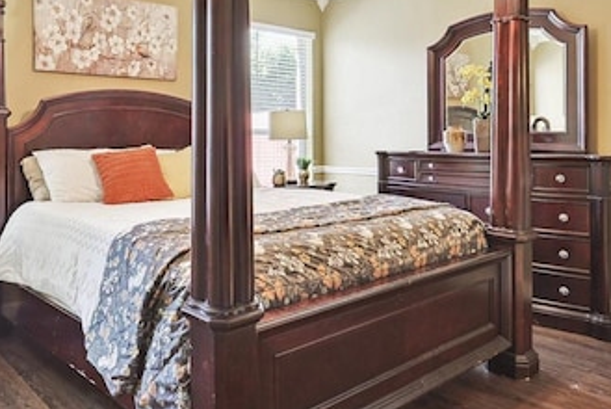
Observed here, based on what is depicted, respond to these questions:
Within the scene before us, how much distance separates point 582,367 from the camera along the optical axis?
11.2ft

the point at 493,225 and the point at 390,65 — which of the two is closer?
the point at 493,225

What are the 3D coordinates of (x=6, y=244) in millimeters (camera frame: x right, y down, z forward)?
(-1746, 241, 3043)

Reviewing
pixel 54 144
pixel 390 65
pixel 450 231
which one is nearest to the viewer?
pixel 450 231

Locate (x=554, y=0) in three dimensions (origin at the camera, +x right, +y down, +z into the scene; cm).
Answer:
(174, -147, 429)

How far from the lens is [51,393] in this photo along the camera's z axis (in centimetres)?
261

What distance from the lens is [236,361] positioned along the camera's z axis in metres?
1.69

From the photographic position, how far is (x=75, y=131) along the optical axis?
3.68 metres

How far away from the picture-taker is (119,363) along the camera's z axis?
197 cm

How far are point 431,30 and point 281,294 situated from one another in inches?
143

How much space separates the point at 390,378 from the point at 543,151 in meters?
2.58

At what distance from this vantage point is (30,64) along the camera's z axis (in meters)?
3.48

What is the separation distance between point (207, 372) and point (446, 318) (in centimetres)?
142

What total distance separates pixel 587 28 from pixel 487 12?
73cm

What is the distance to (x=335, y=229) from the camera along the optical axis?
2508 mm

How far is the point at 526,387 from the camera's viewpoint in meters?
3.08

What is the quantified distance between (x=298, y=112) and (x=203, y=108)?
3324mm

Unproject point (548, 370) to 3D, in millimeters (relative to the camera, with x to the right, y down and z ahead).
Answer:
(1233, 853, 3325)

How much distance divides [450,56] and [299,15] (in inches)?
59.9

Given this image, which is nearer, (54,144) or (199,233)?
(199,233)

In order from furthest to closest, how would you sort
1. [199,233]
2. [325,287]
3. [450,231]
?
[450,231] → [325,287] → [199,233]

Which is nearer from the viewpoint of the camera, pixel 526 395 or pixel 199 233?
pixel 199 233

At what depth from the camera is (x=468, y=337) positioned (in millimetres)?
2914
